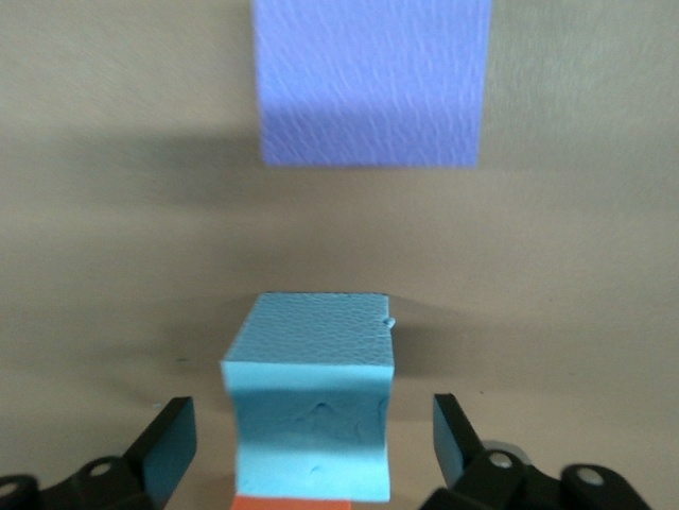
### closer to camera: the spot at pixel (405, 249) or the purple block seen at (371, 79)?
The purple block seen at (371, 79).

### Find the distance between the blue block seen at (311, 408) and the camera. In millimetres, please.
142 millimetres.

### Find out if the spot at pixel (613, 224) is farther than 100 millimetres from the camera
Yes.

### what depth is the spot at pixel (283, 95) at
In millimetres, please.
124 millimetres.

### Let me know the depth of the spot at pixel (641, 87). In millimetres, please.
156 millimetres.

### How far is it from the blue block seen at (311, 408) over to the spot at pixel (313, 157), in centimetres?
8.5 centimetres.

